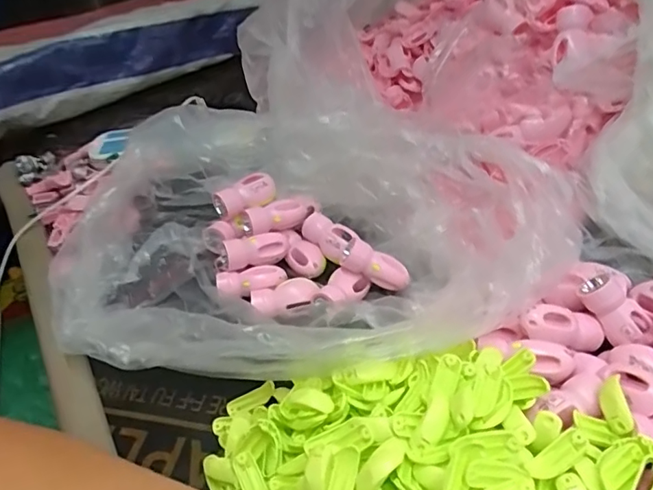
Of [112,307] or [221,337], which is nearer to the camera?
[221,337]

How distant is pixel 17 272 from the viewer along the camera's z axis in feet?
3.627

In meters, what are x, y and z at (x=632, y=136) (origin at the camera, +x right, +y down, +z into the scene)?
(0.282, -0.100, 0.468)

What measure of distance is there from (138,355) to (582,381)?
0.333 meters

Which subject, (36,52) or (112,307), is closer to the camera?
(112,307)

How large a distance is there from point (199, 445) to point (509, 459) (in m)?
0.231

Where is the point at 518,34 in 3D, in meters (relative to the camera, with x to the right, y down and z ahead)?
(0.202, -0.222, 0.536)

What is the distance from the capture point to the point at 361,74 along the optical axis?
0.553 meters

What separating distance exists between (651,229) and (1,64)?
2.686ft

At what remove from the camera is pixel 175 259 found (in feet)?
1.664

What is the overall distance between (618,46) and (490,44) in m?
0.128

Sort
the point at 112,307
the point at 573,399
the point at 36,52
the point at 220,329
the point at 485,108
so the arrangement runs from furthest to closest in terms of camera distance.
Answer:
the point at 36,52, the point at 485,108, the point at 112,307, the point at 220,329, the point at 573,399

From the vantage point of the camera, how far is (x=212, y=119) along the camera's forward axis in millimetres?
530

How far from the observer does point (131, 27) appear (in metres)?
0.788

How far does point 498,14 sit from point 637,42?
15.1 cm

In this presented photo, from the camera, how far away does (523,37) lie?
531 mm

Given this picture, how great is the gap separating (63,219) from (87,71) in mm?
293

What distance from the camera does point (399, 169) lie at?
52.3 cm

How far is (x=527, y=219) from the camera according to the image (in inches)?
16.38

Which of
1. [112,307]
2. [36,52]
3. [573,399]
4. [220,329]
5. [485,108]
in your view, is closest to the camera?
[573,399]

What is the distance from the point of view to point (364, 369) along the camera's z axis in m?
0.371

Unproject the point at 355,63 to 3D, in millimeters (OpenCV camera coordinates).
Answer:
(32, -200, 559)
